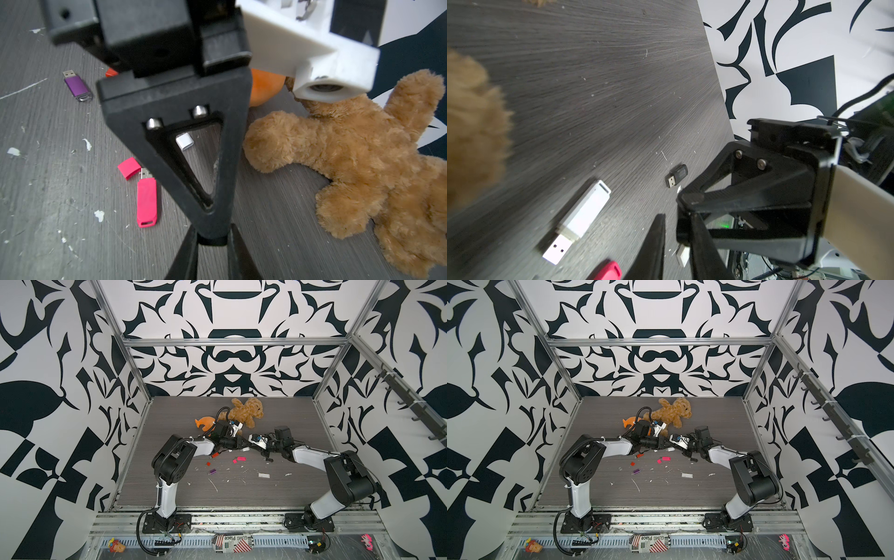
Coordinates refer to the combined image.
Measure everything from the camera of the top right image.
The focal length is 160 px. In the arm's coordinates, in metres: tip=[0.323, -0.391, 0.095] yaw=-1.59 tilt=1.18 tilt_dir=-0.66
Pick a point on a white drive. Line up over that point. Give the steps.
White drive: pixel (582, 218)
Going straight down, the gripper lands at: (675, 223)
Gap right in the picture ≈ -0.021 m
Gap up in the picture ≈ 0.001 m
Picture right, in the arm's axes = (cos(yaw), sin(yaw)) = (cos(-1.59), sin(-1.59)) = (-0.019, -1.000)
Picture up, in the arm's axes = (-sin(yaw), cos(yaw)) = (1.000, -0.019)
Move = gap right · picture right + gap up · picture up = -0.021 · (-0.019, -1.000) + 0.001 · (1.000, -0.019) = (0.001, 0.021) m
Goal = tip + move = (0.323, -0.391) + (0.001, 0.021) = (0.324, -0.370) m
Length of the move = √(0.001² + 0.021²) = 0.021 m
Already lined up (within 0.02 m)? 0.021 ≥ 0.02, so no
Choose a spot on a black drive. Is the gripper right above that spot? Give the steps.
Black drive: pixel (677, 176)
Going straight down, the gripper lands at: (675, 223)
Gap right in the picture ≈ 0.107 m
Gap up in the picture ≈ 0.042 m
Picture right, in the arm's axes = (cos(yaw), sin(yaw)) = (cos(-1.59), sin(-1.59)) = (-0.019, -1.000)
Picture up, in the arm's axes = (-sin(yaw), cos(yaw)) = (1.000, -0.019)
Move = gap right · picture right + gap up · picture up = 0.107 · (-0.019, -1.000) + 0.042 · (1.000, -0.019) = (0.040, -0.108) m
Goal = tip + move = (0.323, -0.391) + (0.040, -0.108) = (0.363, -0.499) m
Length of the move = √(0.040² + (-0.108)²) = 0.115 m
Lined up (within 0.02 m)? 0.115 ≥ 0.02, so no
